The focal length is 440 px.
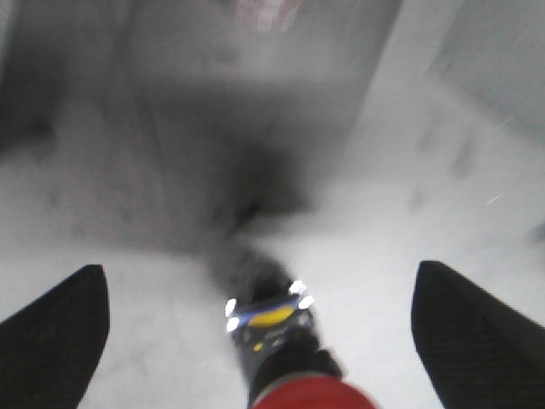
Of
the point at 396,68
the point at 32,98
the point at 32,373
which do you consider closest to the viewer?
the point at 32,373

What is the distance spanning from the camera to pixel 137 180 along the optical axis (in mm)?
169

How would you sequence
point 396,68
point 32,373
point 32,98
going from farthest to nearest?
point 396,68 → point 32,98 → point 32,373

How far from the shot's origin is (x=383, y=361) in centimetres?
19.6

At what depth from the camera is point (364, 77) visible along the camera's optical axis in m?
0.179

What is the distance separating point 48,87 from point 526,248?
0.676 feet

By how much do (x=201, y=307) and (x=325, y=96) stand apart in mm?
98

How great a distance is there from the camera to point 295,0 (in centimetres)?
17.0

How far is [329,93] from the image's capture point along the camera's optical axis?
17.7 cm

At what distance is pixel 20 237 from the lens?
16.4 cm

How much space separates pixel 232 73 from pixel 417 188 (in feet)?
0.294

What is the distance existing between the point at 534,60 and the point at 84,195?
192 mm

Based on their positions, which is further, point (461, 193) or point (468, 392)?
point (461, 193)

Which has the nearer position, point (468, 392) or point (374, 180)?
point (468, 392)

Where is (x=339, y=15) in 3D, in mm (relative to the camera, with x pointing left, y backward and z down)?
(-26, -174, -74)

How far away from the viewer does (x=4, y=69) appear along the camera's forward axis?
0.156 m

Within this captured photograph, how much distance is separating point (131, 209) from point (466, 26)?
154 mm

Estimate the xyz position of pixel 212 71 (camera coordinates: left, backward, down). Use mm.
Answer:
(23, -168, -51)

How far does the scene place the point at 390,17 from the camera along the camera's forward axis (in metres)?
0.178

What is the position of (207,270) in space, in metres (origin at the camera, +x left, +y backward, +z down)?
(0.026, -0.178, 0.026)

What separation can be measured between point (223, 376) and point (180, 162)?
8.8 centimetres

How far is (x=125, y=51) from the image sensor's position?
0.162 meters
